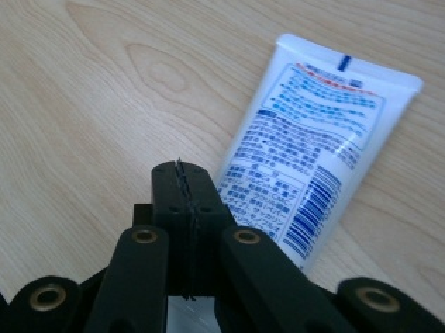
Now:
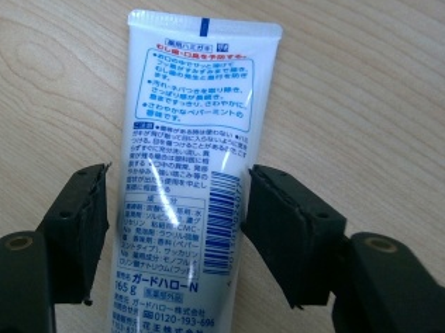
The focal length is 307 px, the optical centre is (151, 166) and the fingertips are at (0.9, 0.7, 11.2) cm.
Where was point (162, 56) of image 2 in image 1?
[298, 72]
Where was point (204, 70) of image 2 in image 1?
[333, 95]
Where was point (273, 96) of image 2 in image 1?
[397, 128]
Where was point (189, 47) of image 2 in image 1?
[324, 74]
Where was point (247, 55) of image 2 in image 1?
[379, 94]
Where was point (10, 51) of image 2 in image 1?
[144, 68]
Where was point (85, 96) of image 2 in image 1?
[204, 107]
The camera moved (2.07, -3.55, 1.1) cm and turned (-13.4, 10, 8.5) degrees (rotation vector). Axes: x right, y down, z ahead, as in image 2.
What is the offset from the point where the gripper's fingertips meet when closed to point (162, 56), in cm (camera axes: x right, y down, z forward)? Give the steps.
In image 1: (298, 72)
Lens distortion: small
Without the rotation = (298, 72) rotated by (13.4, -10, -8.5) degrees = (228, -23)
Parallax in y = -23 - 56 = -79 px
Pixels from centre = -23 - 166 = -189 px
Depth = (focal length * move down - pixels from centre * move ahead) / parallax = (307 * (-3.55) - (-189) * 1.1) / (-79) = (-1089.85 - (-207.9)) / (-79) = -881.95 / (-79) = 11.2 cm
Right of the camera = (x - centre x) * depth / focal length = (162 - 151) * 11.2 / 307 = 0.4 cm
Down from the camera = (y - centre y) * depth / focal length = (56 - 166) * 11.2 / 307 = -4.0 cm
From the fingertips = (right, down, depth) - fingertips = (0.4, -4.0, 11.2) - (0.9, 0.7, 11.2) = (-0.5, -4.7, 0.0) cm
Between the fingers? no
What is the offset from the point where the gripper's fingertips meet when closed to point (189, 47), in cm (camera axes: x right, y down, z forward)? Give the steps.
In image 1: (324, 74)
Lens distortion: small
Without the rotation = (324, 74) rotated by (13.4, -10, -8.5) degrees = (253, -23)
Parallax in y = -23 - 47 = -70 px
Pixels from centre = -23 - 166 = -189 px
Depth = (focal length * move down - pixels from centre * move ahead) / parallax = (307 * (-3.55) - (-189) * 1.1) / (-70) = (-1089.85 - (-207.9)) / (-70) = -881.95 / (-70) = 12.6 cm
Right of the camera = (x - centre x) * depth / focal length = (189 - 151) * 12.6 / 307 = 1.6 cm
Down from the camera = (y - centre y) * depth / focal length = (47 - 166) * 12.6 / 307 = -4.9 cm
From the fingertips = (right, down, depth) - fingertips = (1.6, -4.9, 12.6) - (0.9, 0.7, 11.2) = (0.7, -5.6, 1.4) cm
Between the fingers? no
